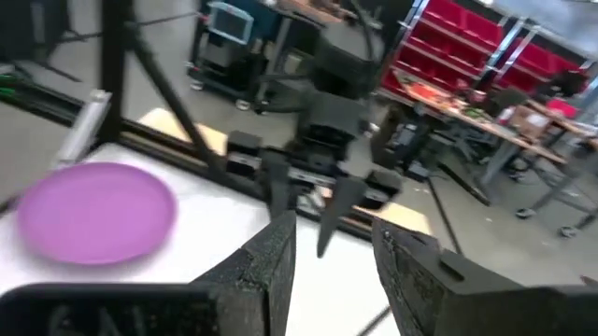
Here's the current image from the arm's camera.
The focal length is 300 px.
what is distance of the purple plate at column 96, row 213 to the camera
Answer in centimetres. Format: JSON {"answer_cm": 43.3}
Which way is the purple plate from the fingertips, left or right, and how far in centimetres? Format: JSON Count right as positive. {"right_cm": -30.6}
